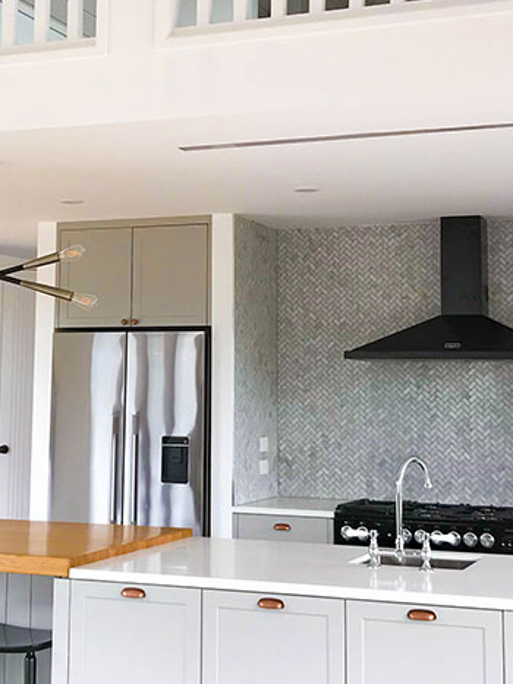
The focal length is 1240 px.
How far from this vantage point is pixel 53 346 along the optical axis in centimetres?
675

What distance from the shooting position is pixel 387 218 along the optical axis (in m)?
6.62

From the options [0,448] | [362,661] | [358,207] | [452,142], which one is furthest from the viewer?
[0,448]

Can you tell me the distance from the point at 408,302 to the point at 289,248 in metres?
0.77

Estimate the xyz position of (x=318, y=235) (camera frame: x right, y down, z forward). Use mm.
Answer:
(353, -613, 7068)

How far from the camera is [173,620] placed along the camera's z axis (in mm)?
3949

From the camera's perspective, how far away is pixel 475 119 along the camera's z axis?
4021 millimetres

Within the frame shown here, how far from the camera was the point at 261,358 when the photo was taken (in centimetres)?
686

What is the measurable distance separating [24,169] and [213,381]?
6.03 feet

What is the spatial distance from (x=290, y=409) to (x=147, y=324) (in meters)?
1.03

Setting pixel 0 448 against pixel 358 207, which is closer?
pixel 358 207

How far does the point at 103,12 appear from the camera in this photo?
4195mm

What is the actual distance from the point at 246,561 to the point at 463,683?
34.5 inches

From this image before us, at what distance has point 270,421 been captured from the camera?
700cm

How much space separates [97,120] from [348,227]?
2.99m

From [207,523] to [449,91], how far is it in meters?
3.31

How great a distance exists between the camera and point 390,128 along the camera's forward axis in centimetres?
419

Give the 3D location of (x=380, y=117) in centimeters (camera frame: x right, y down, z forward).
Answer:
(41, -74, 405)

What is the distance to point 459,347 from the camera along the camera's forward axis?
6.26 metres

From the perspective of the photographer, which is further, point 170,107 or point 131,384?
point 131,384

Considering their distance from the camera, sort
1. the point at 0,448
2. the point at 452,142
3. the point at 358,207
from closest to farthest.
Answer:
1. the point at 452,142
2. the point at 358,207
3. the point at 0,448

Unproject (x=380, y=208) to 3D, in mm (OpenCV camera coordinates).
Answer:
(618, -670, 6214)

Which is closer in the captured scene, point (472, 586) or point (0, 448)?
point (472, 586)
